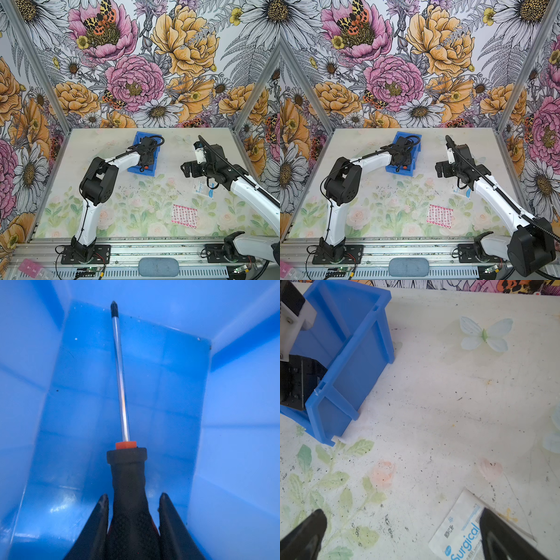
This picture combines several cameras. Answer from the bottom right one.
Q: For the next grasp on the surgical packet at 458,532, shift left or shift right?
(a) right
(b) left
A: (a)
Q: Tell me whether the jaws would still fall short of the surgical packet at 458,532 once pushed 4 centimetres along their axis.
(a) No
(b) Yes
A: (b)
